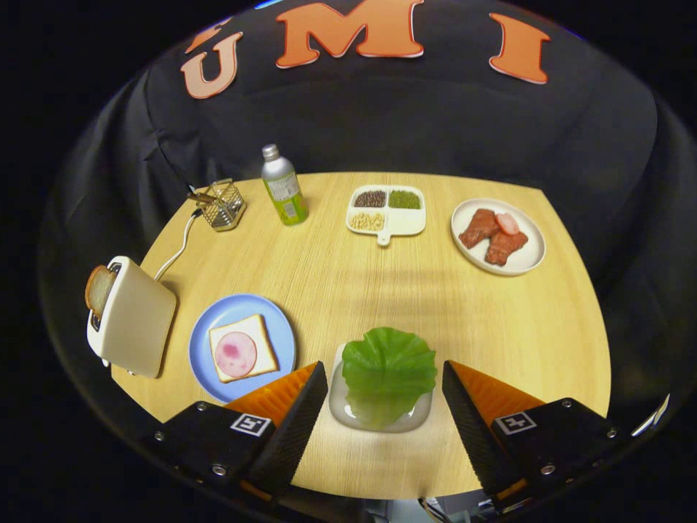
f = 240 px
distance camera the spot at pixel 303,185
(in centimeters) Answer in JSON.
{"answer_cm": 60.9}
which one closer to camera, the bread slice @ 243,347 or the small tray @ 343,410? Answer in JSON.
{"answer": "small tray"}
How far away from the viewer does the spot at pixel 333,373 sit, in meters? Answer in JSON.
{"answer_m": 0.290}
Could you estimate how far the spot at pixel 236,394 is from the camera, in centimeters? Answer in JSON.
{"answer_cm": 27.6}
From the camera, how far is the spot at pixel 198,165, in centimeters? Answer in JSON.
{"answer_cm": 83.1}
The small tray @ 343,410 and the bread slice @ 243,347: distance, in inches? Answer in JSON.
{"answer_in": 6.9}
